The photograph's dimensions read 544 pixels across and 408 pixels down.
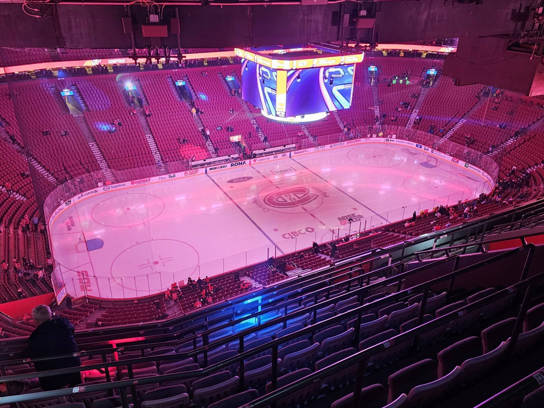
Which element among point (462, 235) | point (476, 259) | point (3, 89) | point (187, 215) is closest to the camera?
point (476, 259)

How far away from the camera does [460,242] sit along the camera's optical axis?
1106 cm

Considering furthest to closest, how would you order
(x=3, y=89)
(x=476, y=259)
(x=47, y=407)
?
1. (x=3, y=89)
2. (x=476, y=259)
3. (x=47, y=407)

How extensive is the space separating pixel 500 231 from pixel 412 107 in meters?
24.2

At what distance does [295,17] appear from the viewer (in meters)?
6.73

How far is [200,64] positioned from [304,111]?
16.9 m

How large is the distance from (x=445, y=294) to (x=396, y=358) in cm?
187

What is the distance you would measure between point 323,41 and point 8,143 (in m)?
20.4

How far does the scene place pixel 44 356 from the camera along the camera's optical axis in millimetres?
4325

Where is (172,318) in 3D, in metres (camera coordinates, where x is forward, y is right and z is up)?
(9.76, -2.41, -2.77)

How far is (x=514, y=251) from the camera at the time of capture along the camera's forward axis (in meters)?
4.34

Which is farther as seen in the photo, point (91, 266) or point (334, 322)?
point (91, 266)

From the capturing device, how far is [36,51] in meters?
25.3

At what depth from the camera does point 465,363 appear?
9.74 ft

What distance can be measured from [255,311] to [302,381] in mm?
6114

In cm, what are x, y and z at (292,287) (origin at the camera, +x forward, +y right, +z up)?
(955, 49, -196)

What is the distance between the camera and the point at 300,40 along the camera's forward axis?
273 inches

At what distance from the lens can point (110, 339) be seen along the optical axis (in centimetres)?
717

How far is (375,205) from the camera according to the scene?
20709 millimetres

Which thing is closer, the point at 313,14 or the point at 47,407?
the point at 47,407

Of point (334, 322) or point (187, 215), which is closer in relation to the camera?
point (334, 322)

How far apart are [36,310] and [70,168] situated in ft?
65.4

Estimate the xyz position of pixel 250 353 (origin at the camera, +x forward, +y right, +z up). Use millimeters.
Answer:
(3325, -178, -1225)
